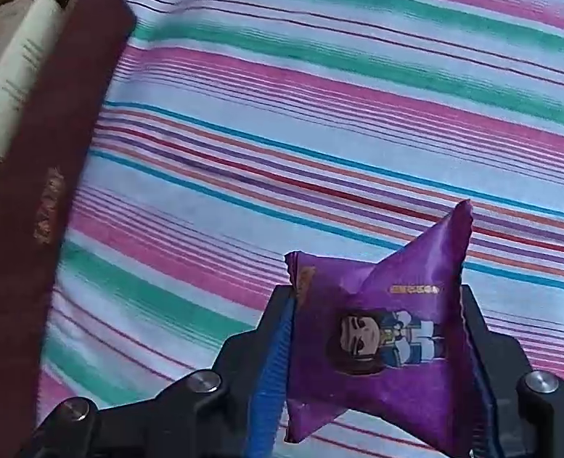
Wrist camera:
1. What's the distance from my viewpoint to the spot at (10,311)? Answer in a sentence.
The depth of the spot at (10,311) is 16.6 cm.
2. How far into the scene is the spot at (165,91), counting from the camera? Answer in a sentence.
The z-distance from the camera to the spot at (165,91) is 22.0 cm.
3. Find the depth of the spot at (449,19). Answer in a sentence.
In camera coordinates, the spot at (449,19) has a depth of 19.8 cm.
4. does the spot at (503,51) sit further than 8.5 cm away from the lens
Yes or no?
yes
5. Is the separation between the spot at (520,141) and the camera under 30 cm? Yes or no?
yes
